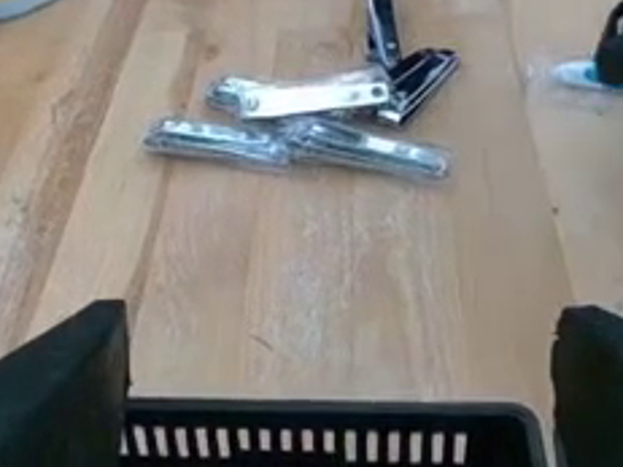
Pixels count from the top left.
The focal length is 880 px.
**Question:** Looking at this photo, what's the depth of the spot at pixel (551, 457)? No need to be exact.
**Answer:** 10in

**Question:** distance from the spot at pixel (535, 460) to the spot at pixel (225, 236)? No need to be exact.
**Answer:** 8in

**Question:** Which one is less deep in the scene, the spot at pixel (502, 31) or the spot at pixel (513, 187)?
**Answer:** The spot at pixel (513, 187)

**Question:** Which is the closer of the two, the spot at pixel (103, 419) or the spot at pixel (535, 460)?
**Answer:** The spot at pixel (103, 419)

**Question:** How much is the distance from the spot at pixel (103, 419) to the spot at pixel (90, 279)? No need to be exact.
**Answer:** 12in

